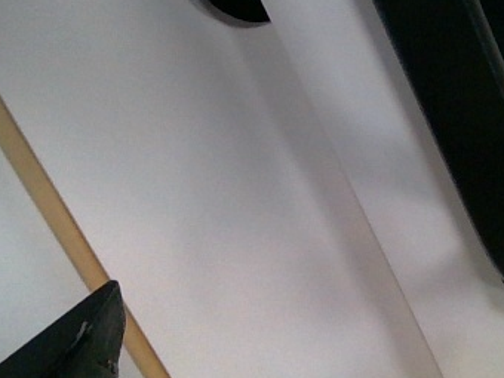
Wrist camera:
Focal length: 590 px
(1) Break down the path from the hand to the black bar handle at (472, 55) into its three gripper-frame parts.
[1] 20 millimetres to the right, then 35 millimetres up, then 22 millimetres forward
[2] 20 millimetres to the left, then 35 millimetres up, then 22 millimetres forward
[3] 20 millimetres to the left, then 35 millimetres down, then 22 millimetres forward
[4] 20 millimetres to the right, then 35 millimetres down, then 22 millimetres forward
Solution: 1
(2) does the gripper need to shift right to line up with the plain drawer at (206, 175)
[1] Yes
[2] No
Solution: 2
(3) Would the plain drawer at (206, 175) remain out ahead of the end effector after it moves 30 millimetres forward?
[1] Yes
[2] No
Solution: 1
